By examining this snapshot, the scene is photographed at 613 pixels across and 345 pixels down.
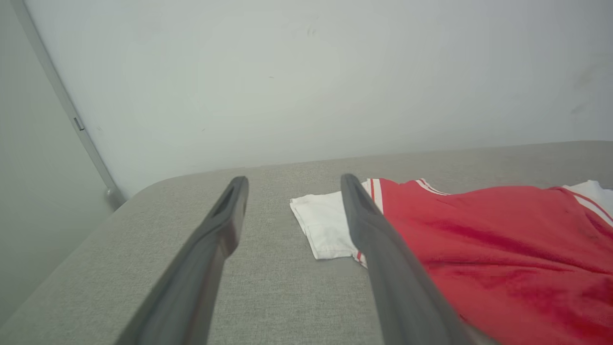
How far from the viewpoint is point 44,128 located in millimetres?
525

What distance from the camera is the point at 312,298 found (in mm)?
222

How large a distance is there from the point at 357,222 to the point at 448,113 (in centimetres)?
67.8

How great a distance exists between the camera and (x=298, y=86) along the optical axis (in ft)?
1.938

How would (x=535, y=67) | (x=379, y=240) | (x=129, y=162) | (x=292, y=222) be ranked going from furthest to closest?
(x=129, y=162)
(x=535, y=67)
(x=292, y=222)
(x=379, y=240)

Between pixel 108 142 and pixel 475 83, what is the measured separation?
1020 mm

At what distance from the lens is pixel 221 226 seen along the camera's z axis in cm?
7.6

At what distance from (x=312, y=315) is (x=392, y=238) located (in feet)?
0.586

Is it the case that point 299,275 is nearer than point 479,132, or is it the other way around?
point 299,275

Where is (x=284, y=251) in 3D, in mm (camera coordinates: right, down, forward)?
(-24, 100, 273)

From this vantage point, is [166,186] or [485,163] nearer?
[485,163]

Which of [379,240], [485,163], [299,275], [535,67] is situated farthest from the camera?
[535,67]

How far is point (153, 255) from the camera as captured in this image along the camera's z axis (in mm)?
293

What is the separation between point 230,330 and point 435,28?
2.239 feet

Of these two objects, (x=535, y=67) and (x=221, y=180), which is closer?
(x=221, y=180)

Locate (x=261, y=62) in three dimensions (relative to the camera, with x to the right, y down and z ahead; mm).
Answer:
(-106, -251, 564)

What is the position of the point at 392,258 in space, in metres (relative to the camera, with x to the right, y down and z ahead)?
(0.025, 0.027, 0.066)

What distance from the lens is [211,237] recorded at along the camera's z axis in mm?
72

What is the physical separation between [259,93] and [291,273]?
0.472 meters

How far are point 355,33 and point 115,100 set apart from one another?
2.082 feet

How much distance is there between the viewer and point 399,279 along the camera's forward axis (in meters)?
0.061

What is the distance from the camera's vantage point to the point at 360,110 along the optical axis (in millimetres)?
620

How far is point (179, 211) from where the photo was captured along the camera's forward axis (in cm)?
37.3
